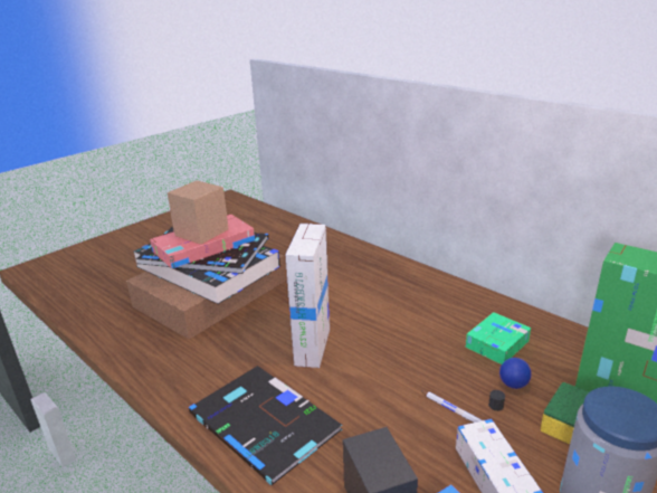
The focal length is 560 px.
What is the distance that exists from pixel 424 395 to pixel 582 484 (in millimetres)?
249

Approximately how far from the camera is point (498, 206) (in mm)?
1086

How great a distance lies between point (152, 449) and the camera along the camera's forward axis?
180.4cm

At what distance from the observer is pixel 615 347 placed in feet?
2.359

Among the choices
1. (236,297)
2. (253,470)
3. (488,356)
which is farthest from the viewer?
(236,297)

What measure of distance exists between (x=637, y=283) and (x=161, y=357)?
68.2cm

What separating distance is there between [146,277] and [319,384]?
386 mm

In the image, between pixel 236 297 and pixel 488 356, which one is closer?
pixel 488 356

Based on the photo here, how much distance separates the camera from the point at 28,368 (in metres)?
2.199

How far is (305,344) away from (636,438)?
446 millimetres

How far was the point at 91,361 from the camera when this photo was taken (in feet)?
2.916

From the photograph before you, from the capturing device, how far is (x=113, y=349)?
903 millimetres

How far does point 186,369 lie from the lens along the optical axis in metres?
0.852

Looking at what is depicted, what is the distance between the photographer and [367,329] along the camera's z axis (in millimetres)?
928

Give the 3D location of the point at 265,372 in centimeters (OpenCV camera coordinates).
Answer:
(-9.3, 18.7, 82.4)

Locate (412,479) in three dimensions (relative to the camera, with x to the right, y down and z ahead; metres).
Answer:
(0.086, 0.237, 0.565)

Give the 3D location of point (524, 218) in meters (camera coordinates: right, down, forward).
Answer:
(0.371, -0.053, 1.056)

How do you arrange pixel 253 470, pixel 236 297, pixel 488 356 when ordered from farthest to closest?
pixel 236 297
pixel 488 356
pixel 253 470

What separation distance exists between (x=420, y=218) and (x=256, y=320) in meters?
0.468

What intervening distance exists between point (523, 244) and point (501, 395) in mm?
412

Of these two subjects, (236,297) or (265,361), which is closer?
(265,361)

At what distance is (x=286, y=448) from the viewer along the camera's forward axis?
2.275 ft

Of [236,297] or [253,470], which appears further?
[236,297]
